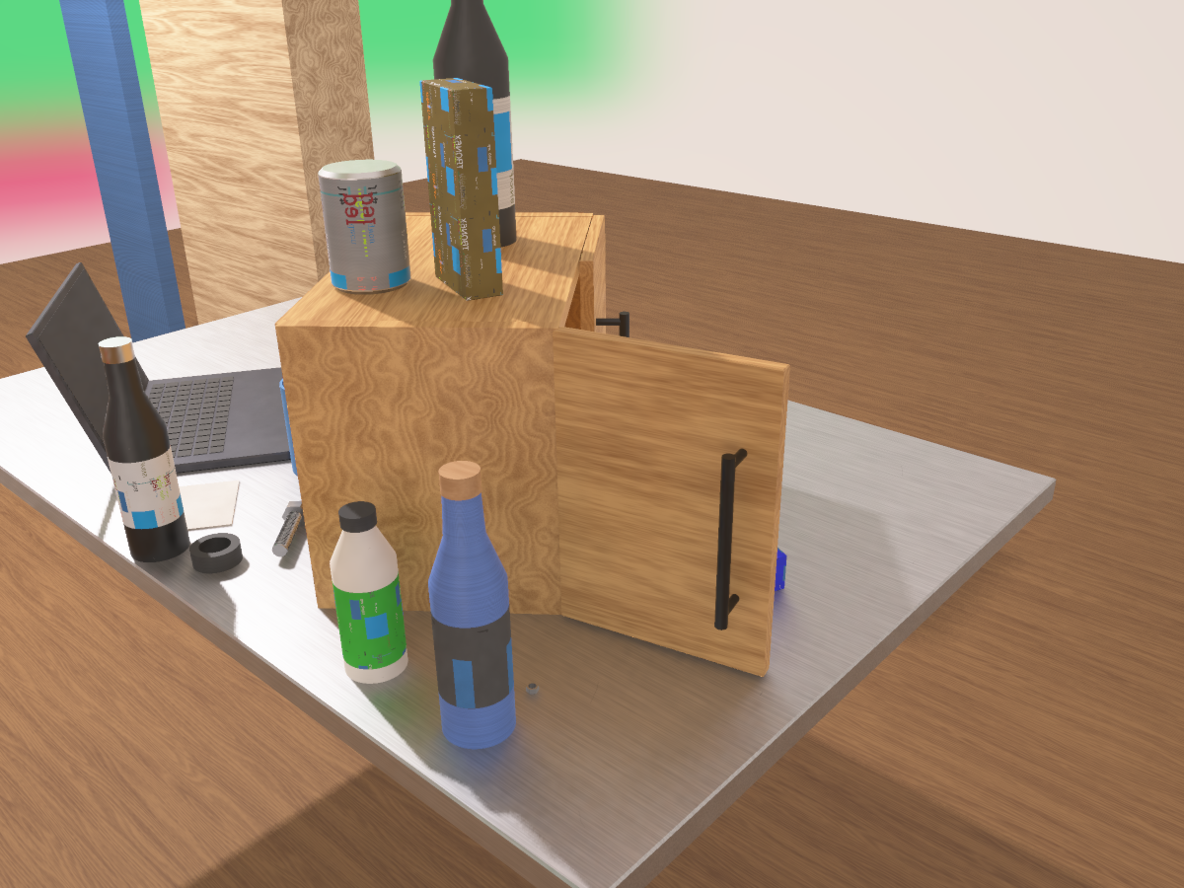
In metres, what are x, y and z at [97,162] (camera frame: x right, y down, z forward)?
(-1.436, -0.817, 3.046)

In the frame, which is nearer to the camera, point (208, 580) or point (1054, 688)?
point (208, 580)

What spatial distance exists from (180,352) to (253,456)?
1.537 feet

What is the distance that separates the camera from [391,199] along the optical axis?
0.94m

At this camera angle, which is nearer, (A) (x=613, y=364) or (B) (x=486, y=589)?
(B) (x=486, y=589)

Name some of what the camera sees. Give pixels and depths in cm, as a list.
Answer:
- can (365, 226): 93.5 cm
- box (463, 185): 90.0 cm

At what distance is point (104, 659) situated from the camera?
7.013 feet

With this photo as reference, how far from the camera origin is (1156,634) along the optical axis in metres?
2.16

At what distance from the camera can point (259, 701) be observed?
2.01m

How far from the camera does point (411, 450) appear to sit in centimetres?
92.8

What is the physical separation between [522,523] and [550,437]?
0.298 ft

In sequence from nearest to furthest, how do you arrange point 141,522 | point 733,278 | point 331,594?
point 331,594 < point 141,522 < point 733,278

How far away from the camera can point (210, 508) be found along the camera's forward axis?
1187 millimetres

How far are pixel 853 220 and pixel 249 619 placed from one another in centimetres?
493.0

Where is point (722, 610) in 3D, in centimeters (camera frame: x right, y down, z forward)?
(10.6, 13.4, 84.7)

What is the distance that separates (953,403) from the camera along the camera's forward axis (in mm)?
3262

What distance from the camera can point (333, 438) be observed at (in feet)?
3.05

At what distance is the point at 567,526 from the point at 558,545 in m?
0.03
